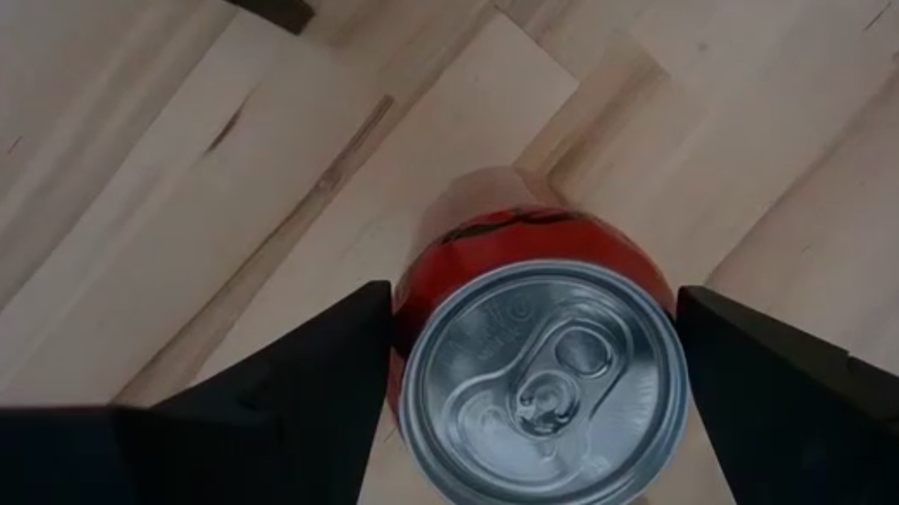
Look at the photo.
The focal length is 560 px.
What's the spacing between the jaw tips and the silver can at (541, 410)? My estimate: 0.018 metres.
